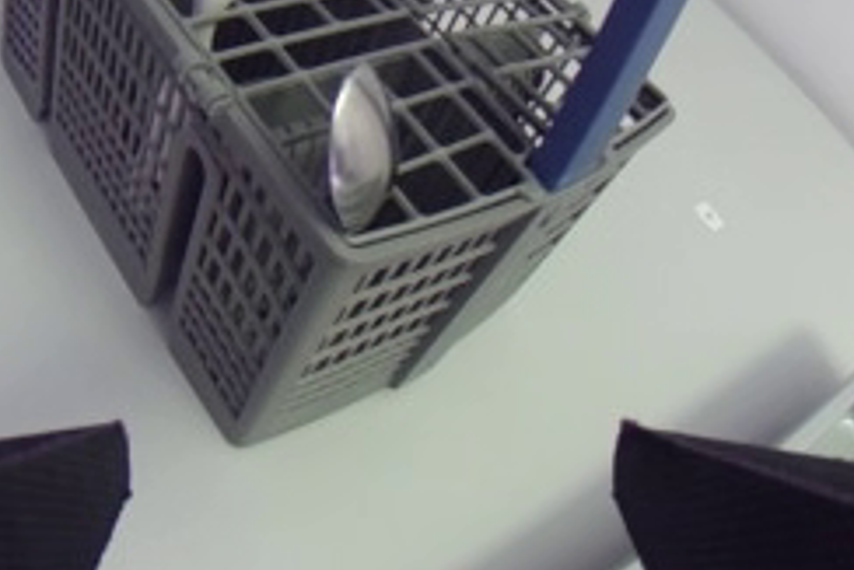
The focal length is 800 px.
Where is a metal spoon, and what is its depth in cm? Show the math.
Position in the image: (362, 134)
Edges: (362, 64), (362, 229)
Size in the image = 229 - 64 = 165 px
Physical size ≈ 3.4 cm
Depth = focal length · physical size / size in the image = 800 · 3.4 / 165 = 16.5 cm
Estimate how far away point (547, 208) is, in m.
0.207
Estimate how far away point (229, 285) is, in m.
0.220
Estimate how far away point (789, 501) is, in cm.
6.2
